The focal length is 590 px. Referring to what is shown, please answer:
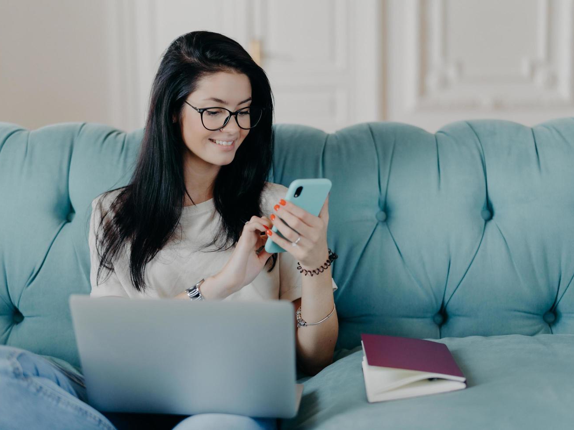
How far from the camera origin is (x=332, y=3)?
2926mm

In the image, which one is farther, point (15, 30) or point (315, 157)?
point (15, 30)

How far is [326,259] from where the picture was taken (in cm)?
106

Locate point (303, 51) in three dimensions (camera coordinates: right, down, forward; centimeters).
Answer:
(8, -83, 298)

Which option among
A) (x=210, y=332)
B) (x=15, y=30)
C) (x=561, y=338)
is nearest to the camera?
(x=210, y=332)

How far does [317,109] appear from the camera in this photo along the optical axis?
3041 mm

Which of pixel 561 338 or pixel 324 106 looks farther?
pixel 324 106

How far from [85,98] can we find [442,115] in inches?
70.3

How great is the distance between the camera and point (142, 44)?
2977mm

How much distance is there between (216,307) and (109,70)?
8.00 ft

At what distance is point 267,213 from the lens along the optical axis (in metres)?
1.26

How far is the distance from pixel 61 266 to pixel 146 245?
0.83ft

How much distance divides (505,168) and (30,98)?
2.23 metres

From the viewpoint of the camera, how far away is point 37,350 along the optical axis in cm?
129

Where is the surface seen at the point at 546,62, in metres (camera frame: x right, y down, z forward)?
(1.31, -0.77, 2.94)

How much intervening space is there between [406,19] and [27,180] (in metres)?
2.19

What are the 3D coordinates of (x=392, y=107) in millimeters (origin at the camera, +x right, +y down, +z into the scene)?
(542, -554, 3005)

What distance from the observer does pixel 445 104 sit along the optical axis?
2981 mm

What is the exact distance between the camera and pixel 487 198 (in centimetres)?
129

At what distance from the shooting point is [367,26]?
9.59ft

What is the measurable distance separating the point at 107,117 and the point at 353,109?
4.09 ft

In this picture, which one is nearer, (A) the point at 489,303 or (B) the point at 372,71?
(A) the point at 489,303

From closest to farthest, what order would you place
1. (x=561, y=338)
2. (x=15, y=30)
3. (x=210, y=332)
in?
(x=210, y=332), (x=561, y=338), (x=15, y=30)
